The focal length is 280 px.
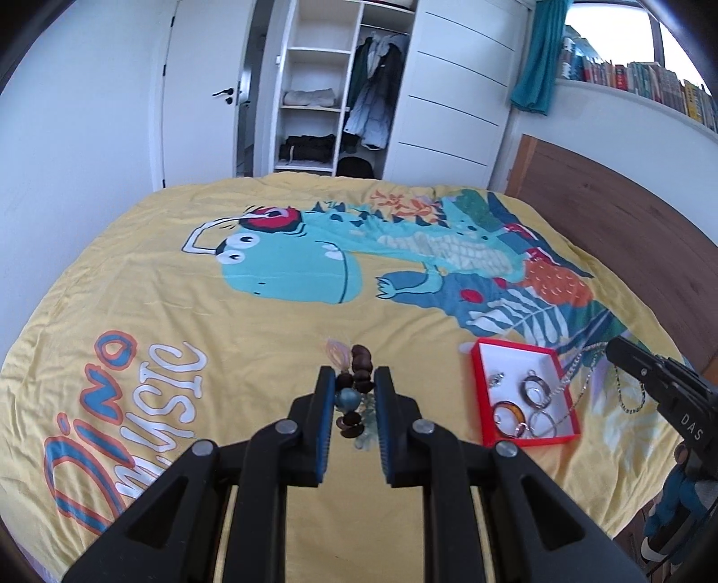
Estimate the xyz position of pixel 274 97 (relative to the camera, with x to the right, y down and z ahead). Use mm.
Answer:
(-422, -1067, 1103)

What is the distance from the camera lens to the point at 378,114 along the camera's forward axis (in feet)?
4.222

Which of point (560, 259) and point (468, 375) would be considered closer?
point (468, 375)

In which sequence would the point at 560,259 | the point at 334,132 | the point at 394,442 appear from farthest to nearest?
the point at 334,132 > the point at 560,259 > the point at 394,442

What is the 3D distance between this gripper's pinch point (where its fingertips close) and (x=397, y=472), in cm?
7.0

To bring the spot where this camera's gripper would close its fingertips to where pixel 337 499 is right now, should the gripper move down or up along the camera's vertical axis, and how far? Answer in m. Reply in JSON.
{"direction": "down", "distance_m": 0.202}

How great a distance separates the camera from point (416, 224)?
2.954ft

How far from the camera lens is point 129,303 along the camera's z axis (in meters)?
0.429

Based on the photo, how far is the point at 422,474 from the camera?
62mm

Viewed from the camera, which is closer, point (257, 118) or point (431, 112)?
point (431, 112)

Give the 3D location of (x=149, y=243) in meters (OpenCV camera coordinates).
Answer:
(-0.580, -0.167, 0.605)

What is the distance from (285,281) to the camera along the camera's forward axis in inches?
22.38

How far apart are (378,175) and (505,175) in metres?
0.836

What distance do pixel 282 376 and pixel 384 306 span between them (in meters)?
0.250

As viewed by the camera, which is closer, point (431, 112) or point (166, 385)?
point (166, 385)

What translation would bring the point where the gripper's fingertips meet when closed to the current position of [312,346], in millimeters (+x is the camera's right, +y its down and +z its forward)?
(-72, 39, 320)

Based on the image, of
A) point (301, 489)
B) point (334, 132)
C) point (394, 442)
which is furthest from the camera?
point (334, 132)

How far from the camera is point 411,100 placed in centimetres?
120.5

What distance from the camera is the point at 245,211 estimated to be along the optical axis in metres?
0.814

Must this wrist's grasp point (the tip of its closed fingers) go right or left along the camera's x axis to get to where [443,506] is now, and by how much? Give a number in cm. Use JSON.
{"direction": "right", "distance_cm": 1.9}

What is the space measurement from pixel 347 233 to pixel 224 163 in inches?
53.82

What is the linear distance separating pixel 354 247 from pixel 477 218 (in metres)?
0.630

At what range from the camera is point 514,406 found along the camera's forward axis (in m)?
0.399

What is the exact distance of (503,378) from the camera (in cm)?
45.1

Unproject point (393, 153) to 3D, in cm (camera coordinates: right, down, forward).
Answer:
(22.1, -85.7, 141.4)

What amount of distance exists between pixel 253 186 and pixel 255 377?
88.1 centimetres

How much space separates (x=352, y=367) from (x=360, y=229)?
72.5 centimetres
